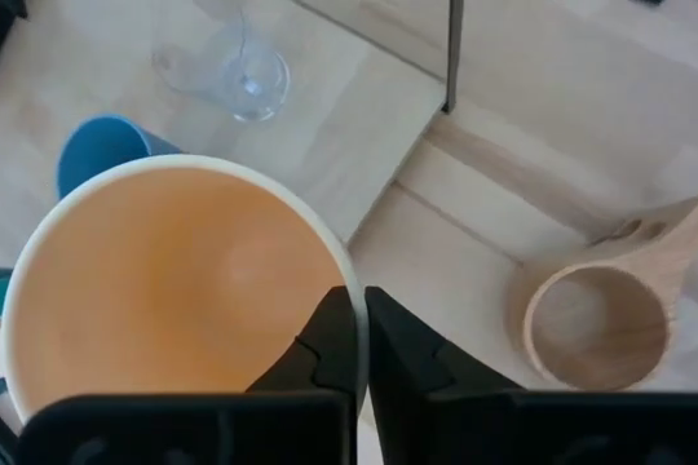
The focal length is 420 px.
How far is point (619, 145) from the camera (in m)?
0.311
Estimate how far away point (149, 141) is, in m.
0.264
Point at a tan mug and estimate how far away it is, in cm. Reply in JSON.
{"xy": [182, 262], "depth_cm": 14.3}
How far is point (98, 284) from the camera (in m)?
0.122
